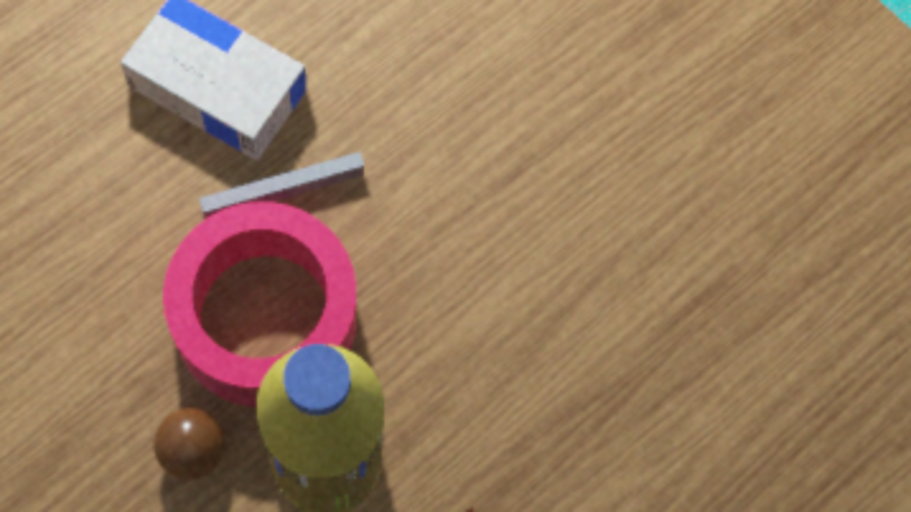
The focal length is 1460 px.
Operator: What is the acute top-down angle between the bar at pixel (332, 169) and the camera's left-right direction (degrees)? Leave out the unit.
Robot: 19
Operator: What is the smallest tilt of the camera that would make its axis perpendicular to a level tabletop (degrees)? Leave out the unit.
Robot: 19
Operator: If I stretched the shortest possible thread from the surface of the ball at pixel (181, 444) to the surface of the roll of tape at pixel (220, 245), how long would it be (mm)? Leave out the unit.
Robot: 15
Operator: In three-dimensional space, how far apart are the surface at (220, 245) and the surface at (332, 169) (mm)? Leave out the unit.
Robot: 90
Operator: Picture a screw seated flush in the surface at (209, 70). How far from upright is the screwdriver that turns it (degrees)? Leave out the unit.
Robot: 0
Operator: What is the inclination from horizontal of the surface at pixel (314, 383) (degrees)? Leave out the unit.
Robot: 0
